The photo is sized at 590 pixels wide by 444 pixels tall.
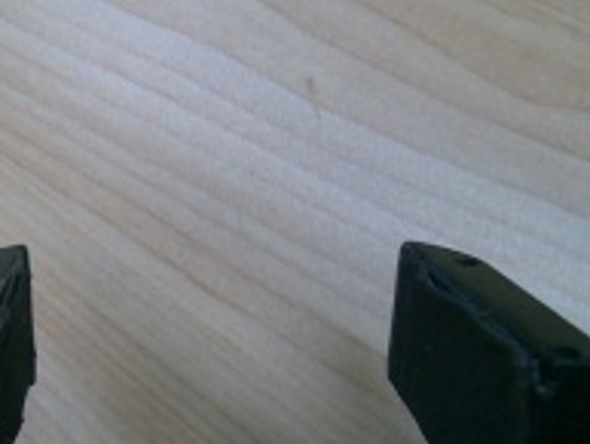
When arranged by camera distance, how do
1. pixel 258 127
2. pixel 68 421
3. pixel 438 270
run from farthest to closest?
pixel 258 127 → pixel 68 421 → pixel 438 270

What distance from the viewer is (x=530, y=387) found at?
72 mm

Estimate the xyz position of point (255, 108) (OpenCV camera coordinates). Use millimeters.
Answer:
(-9, -23, 139)

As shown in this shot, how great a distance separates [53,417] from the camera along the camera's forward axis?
11.4 centimetres

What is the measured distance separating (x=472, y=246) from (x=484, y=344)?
0.179ft

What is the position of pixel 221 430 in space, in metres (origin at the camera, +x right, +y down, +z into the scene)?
(-0.013, 0.037, 0.116)

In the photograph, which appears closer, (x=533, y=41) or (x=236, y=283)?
(x=236, y=283)

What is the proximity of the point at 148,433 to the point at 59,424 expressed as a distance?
16mm

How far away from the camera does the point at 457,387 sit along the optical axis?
84 mm

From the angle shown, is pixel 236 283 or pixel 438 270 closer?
pixel 438 270

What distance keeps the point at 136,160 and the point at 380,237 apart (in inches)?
1.99

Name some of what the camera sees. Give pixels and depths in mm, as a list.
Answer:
- table (276, 62): 144 mm

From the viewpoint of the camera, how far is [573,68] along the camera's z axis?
0.15 meters

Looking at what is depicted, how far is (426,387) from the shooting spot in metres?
0.09

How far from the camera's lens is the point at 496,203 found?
13.4 centimetres

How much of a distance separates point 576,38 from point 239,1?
0.07 metres

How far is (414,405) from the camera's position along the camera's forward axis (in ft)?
0.33

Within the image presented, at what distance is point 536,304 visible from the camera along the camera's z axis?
82 mm
